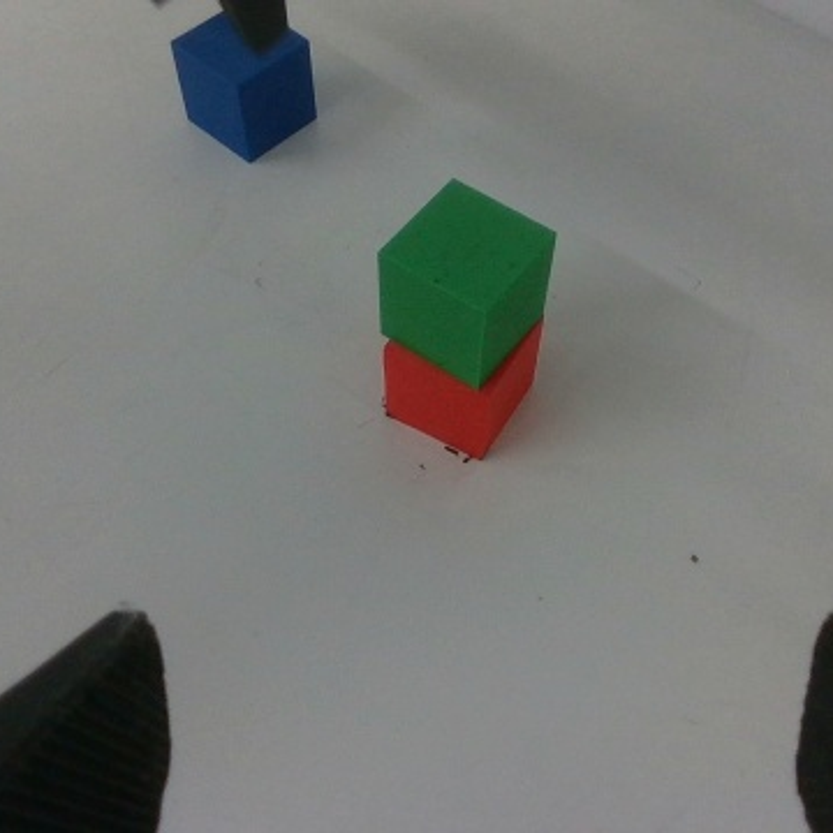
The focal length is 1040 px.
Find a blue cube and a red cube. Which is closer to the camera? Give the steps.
Blue cube: at (244, 84), depth ≈ 51.5 cm
Red cube: at (463, 396), depth ≈ 43.4 cm
Depths: 43.4 < 51.5
Closer: red cube
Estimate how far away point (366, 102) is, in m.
0.584
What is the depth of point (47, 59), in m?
0.601
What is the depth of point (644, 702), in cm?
40.9
